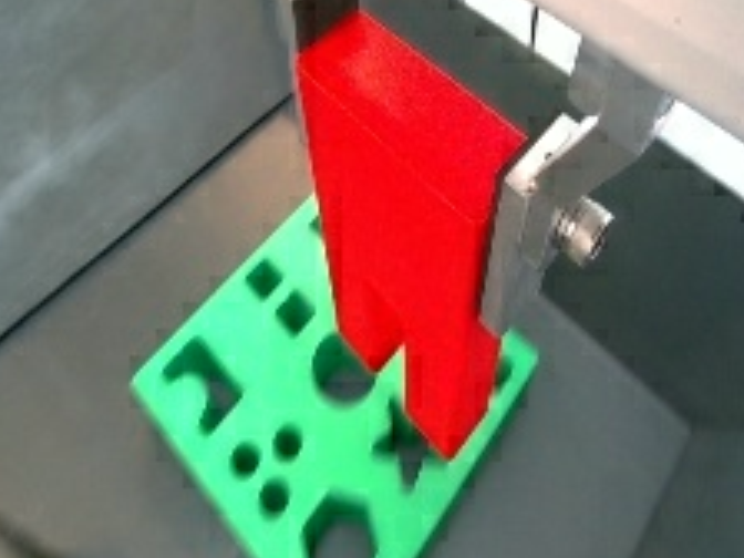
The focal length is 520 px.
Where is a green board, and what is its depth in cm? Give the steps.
Location: (300, 450)
Edges: (175, 340), (444, 517)
Apparent size = sqrt((444 - 175)**2 + (517 - 340)**2) = 322 px
Physical size ~ 23.5 cm
Depth = focal length * physical size / apparent size = 520 * 23.5 / 322 = 38.0 cm
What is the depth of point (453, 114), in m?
0.123
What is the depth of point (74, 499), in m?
0.410
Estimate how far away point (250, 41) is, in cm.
58.7
